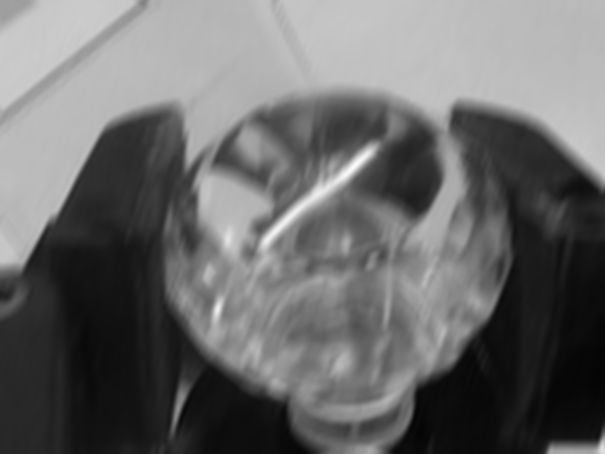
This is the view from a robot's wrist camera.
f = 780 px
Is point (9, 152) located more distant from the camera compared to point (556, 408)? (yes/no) yes
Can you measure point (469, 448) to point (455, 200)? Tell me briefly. Straight line: 1.4in.
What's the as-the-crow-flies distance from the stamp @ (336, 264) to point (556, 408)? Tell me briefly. Straight line: 1.3in.
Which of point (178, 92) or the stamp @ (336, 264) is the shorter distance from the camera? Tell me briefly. Going with the stamp @ (336, 264).
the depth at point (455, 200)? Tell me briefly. Roughly 3.4in.
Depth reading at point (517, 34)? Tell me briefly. Somewhere near 15.1in.
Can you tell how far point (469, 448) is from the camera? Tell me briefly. 4.0in, roughly.
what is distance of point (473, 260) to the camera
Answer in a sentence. It's 3.4in away.
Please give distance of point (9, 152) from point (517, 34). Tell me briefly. Around 10.2in, point to point.
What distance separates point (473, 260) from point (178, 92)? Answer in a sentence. They're about 8.2in apart.
